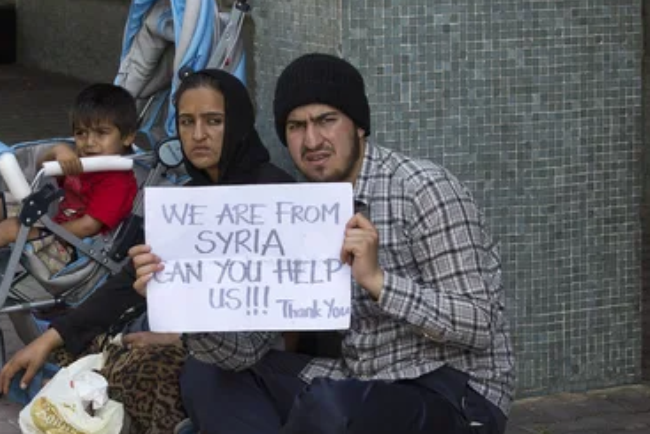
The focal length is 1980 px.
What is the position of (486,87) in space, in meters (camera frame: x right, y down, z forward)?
(0.56, -0.45, 6.87)

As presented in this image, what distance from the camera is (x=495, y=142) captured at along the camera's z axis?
6911 millimetres

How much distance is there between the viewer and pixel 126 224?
7109mm

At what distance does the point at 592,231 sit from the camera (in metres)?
7.09

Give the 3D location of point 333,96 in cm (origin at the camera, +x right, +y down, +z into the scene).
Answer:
(3, -36, 586)

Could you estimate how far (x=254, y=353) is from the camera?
6094mm

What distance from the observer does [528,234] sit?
699 centimetres

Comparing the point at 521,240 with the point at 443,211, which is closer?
the point at 443,211

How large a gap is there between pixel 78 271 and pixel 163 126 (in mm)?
853

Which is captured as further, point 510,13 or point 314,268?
point 510,13

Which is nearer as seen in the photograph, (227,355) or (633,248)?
(227,355)

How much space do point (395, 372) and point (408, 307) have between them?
29 centimetres

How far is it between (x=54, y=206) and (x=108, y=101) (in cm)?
44

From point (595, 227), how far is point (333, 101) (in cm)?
158

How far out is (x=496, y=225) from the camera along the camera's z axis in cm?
694

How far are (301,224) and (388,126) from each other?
3.54 feet

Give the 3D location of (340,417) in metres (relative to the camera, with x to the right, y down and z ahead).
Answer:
(0.05, 0.57, 5.65)

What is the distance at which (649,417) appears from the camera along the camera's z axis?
688 cm

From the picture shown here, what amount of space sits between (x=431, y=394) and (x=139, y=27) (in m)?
2.42

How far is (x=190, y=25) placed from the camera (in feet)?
23.3

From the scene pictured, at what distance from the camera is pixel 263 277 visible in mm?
5825
